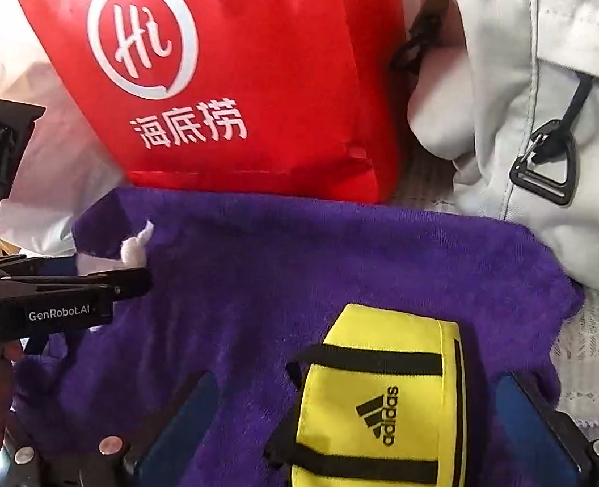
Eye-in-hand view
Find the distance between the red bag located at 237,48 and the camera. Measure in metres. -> 0.148
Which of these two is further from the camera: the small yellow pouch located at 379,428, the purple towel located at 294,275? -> purple towel
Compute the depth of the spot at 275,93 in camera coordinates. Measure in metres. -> 0.164
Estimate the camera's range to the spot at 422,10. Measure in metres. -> 0.164
